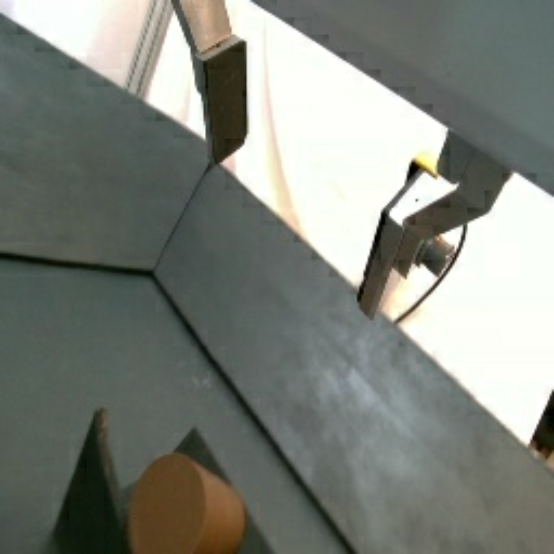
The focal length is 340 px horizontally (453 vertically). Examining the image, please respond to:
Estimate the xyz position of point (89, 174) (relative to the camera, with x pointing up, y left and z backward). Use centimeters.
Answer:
(10.4, 23.8, -44.4)

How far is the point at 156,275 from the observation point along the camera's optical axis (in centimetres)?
51.5

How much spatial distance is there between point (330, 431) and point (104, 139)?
0.413 metres

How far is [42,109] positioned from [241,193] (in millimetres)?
295

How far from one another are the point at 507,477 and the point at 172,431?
0.353 metres

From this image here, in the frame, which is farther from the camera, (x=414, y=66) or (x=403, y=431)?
(x=403, y=431)

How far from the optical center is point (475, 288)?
19.51 inches

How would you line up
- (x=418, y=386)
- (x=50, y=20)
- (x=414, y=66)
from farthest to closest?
1. (x=50, y=20)
2. (x=418, y=386)
3. (x=414, y=66)

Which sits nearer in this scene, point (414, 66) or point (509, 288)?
point (414, 66)

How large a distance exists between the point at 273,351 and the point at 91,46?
30.44 inches

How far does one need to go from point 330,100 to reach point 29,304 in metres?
0.520

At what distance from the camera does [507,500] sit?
34.8cm

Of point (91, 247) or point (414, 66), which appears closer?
point (414, 66)

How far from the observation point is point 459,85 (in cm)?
6.9

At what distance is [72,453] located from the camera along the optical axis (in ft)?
0.831

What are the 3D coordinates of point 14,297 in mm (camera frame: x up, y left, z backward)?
(-13, 254, -332)

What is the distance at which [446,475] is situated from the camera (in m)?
0.361

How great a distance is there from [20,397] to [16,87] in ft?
0.907

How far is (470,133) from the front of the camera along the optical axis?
70 millimetres

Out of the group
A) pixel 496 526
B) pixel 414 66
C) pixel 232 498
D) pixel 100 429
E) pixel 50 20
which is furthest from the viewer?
pixel 50 20

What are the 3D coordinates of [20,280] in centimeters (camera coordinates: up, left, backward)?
(-0.1, 26.5, -35.5)

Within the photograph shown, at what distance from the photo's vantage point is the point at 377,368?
42.3cm

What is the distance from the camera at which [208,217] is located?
56.5 centimetres
